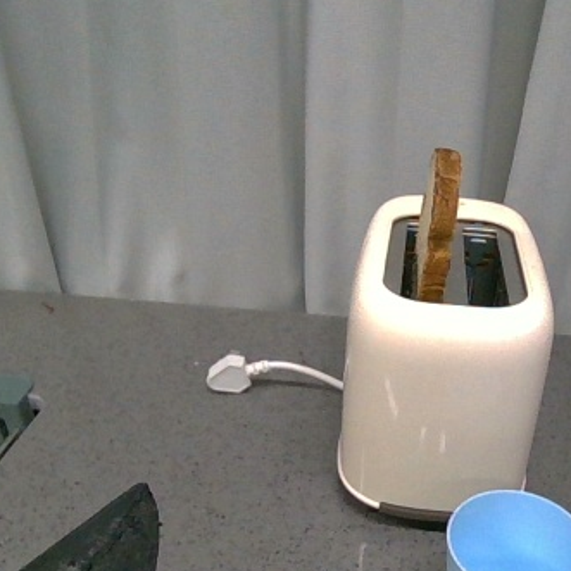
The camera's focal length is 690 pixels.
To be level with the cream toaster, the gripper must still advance eleven inches.
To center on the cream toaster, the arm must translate right.
